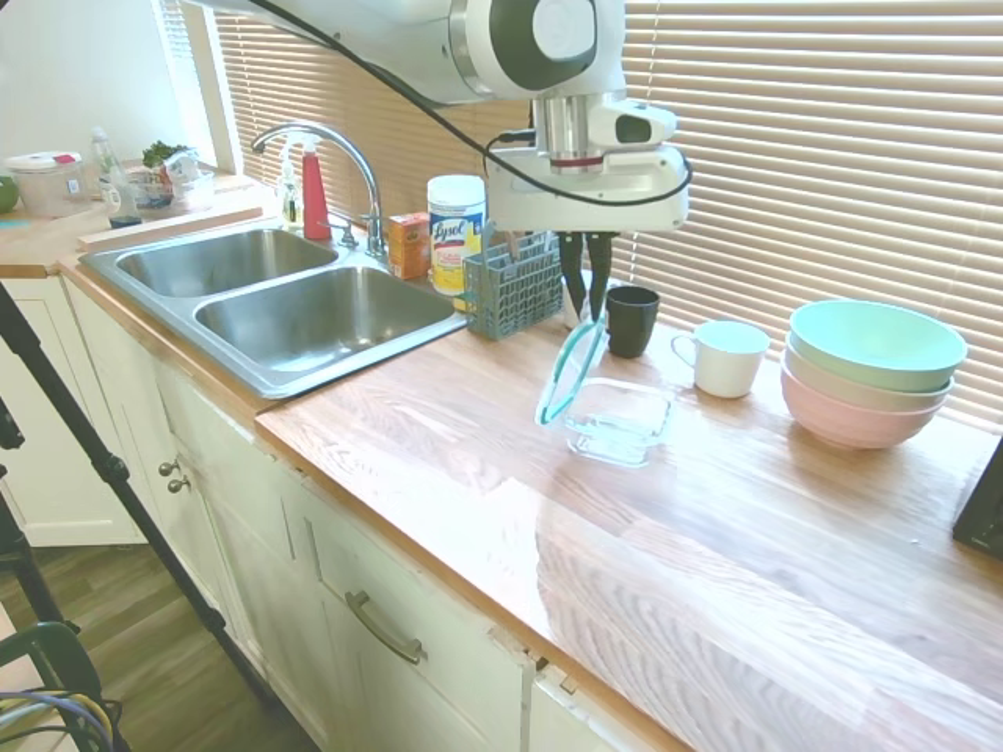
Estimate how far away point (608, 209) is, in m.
0.582
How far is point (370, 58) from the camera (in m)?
0.504
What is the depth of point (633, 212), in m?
0.574
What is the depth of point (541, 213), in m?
0.614
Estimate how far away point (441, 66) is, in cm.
49.4
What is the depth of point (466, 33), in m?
0.457
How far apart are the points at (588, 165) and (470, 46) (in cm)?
15.6
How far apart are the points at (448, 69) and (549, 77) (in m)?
0.083
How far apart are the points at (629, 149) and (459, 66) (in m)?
0.164
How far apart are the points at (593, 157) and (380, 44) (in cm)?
20.6
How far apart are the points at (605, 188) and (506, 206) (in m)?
0.105
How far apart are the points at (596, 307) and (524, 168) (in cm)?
15.9
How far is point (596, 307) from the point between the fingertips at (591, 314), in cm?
1.9
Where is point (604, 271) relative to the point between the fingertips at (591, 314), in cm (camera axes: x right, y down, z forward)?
0.7, -3.9, -3.6
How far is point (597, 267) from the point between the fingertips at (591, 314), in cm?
5.8
